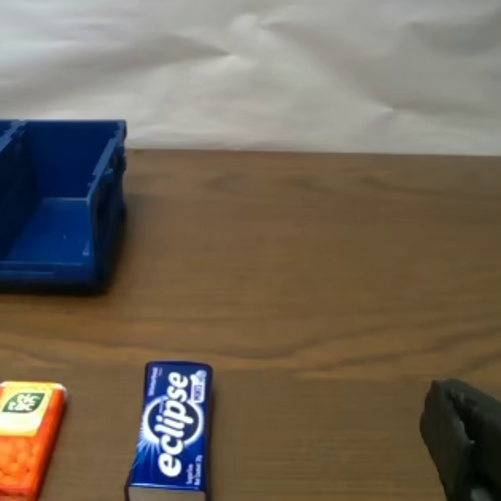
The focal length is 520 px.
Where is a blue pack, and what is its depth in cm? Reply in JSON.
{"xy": [169, 430], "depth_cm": 25.1}
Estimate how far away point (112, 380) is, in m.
0.319
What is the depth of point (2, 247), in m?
0.418
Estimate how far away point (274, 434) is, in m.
0.286
